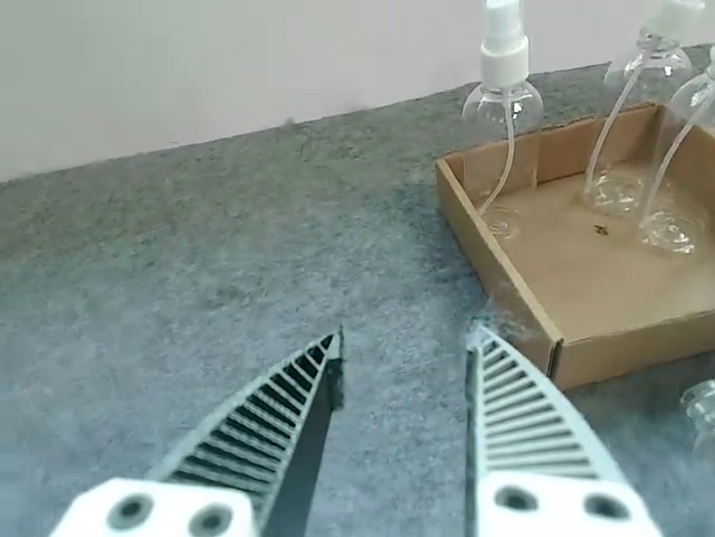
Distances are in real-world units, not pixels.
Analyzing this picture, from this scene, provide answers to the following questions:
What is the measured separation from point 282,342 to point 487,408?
0.20 metres

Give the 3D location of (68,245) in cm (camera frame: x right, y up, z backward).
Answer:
(-21.9, 1.7, -38.6)

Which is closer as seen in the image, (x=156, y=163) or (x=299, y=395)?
(x=299, y=395)

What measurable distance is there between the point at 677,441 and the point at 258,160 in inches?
13.62

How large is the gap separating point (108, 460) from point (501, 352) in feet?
0.73

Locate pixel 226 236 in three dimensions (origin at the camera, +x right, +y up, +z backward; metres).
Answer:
(-0.094, 0.022, -0.362)

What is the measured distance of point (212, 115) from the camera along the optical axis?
45.2 cm

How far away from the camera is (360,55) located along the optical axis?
42.8cm

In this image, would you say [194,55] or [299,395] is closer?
[299,395]

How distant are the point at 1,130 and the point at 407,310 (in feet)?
1.33

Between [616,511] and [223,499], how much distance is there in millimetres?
58

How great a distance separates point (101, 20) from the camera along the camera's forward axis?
393mm

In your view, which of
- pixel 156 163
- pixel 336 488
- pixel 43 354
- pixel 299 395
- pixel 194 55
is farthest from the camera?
pixel 156 163

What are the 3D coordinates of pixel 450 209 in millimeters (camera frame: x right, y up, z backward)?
(58, 36, -313)

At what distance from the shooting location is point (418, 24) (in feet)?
1.36

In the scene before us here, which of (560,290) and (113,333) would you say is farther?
(113,333)

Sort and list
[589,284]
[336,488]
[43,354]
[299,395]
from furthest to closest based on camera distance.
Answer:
[43,354] > [589,284] > [336,488] > [299,395]

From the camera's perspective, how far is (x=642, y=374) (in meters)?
0.24

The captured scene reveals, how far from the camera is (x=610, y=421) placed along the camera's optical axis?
22.4 cm

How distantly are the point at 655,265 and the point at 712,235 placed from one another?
42mm

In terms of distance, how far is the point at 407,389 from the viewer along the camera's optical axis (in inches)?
9.92

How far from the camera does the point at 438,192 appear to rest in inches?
13.00

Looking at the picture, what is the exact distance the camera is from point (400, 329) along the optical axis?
27.9 cm
